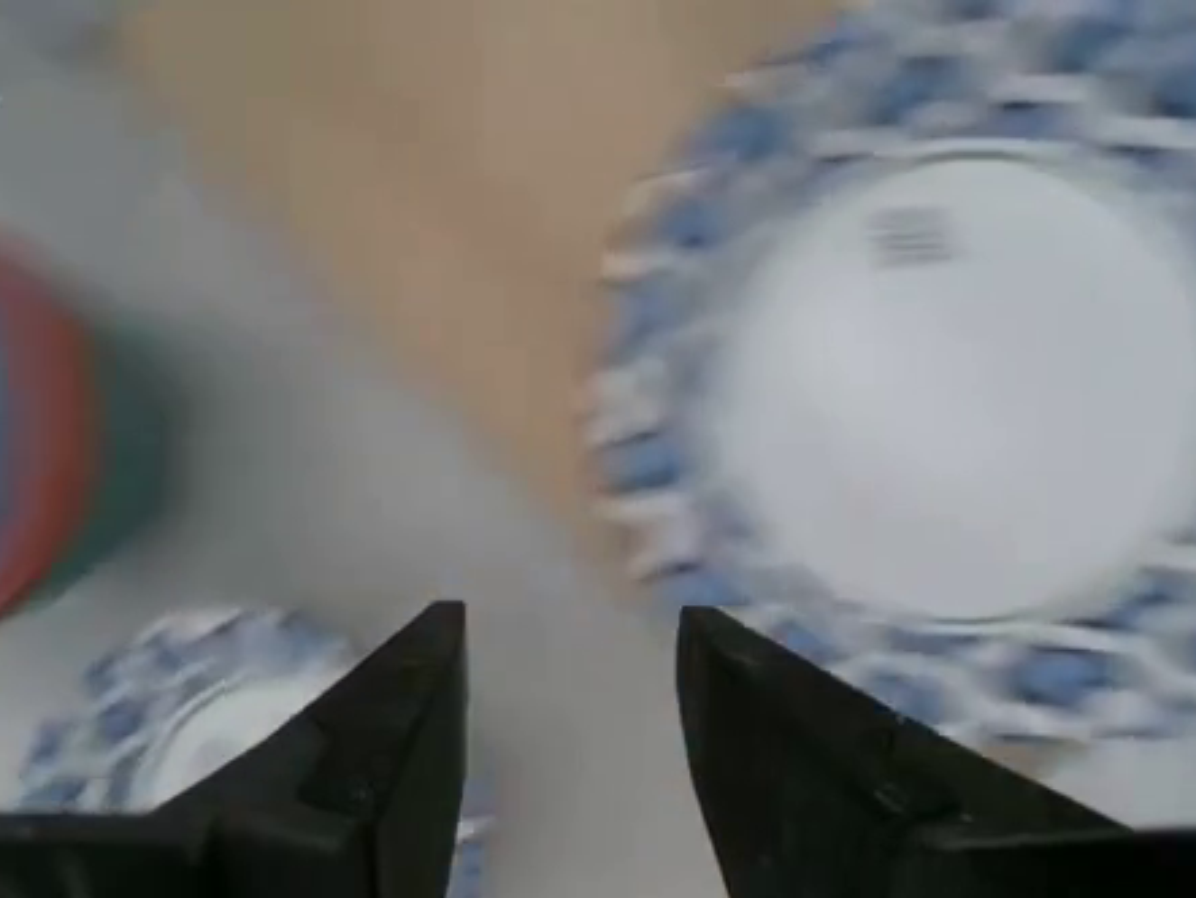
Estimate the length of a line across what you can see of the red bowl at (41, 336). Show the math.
Physical span ≈ 11.5 cm
Edges: (10, 610), (27, 272)
Apparent span = √((27 − 10)² + (610 − 272)²) = 338 px
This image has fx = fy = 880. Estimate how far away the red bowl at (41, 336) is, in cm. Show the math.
Depth = focal length × physical span / apparent span = 880 × 11.5 / 338 = 29.9 cm
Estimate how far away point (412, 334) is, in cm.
29.5
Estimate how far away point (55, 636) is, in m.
0.361
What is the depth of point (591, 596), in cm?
30.6
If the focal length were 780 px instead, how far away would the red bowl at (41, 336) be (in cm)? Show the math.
Depth = focal length × physical span / apparent span = 780 × 11.5 / 338 = 26.5 cm
